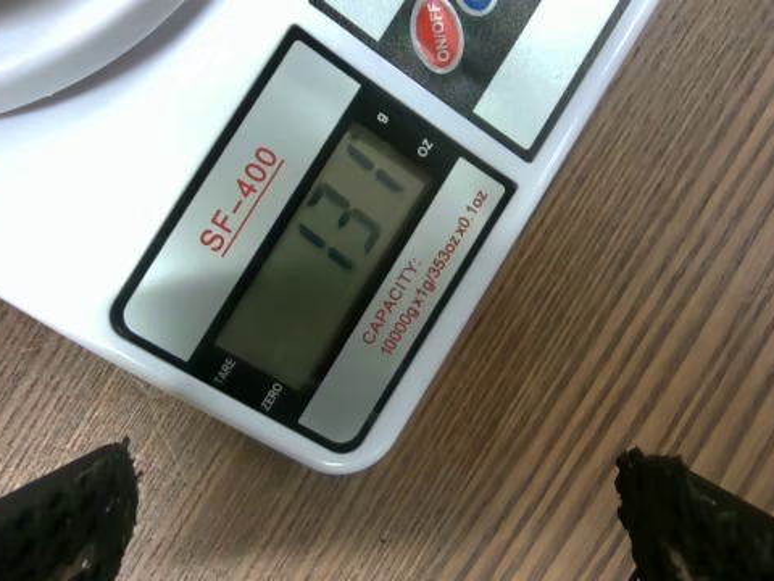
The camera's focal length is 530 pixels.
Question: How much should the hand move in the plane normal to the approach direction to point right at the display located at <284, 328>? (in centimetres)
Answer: left 2.0 cm / up 2.0 cm

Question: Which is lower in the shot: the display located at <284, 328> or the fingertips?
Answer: the fingertips

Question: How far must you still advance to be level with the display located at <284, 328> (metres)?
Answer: 0.019 m

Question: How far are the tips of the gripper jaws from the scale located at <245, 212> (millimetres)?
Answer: 56 mm

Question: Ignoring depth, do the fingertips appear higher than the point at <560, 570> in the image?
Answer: yes

